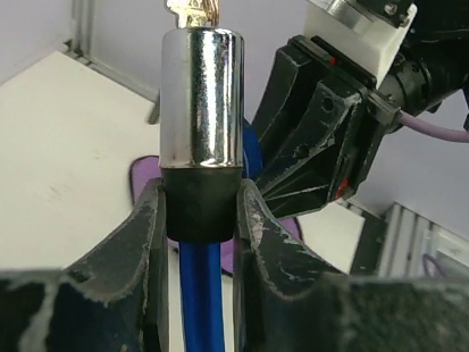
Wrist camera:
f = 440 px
1. Let me know the length of the cylinder at [201, 77].
It's about 5.9 cm long.
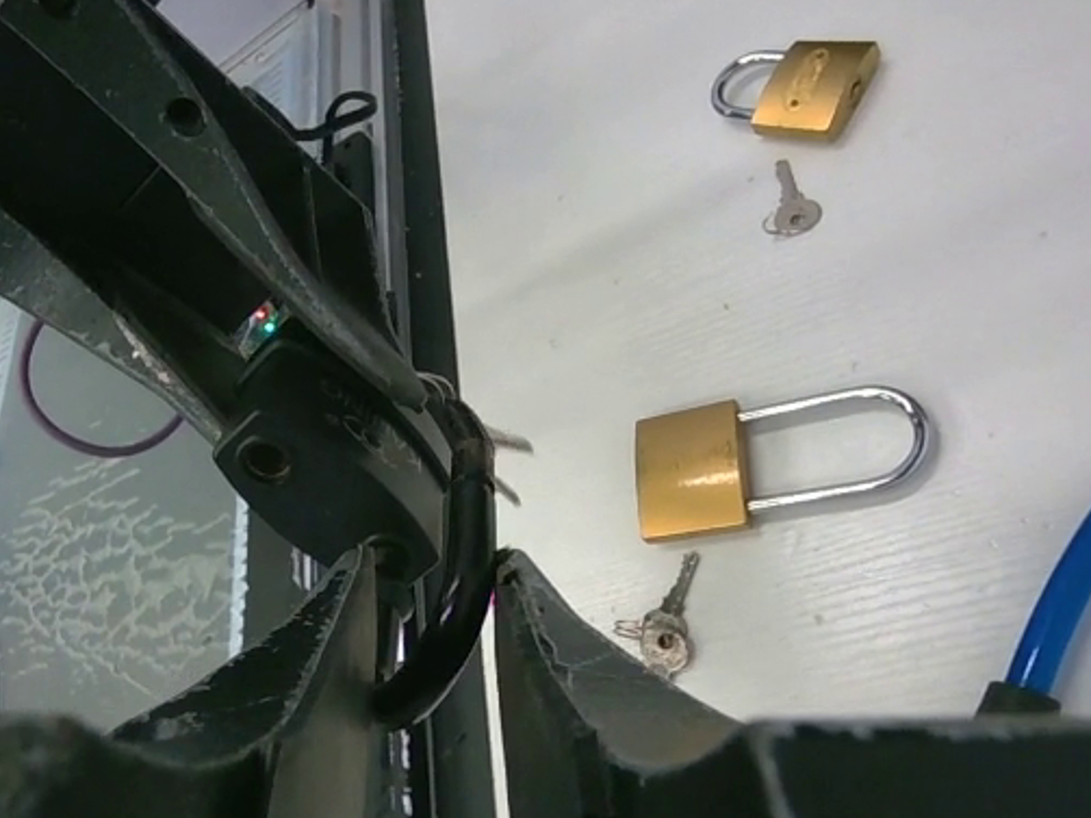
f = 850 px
2. Let me know the length of the brass padlock at [816, 87].
It's about 7.4 cm long.
